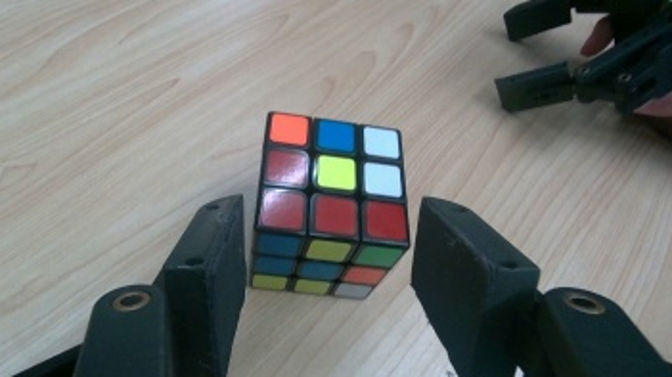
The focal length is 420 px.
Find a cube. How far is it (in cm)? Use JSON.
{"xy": [330, 209], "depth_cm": 15.0}
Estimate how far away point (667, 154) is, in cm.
27.3
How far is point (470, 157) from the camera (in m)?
0.247
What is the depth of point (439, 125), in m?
0.258
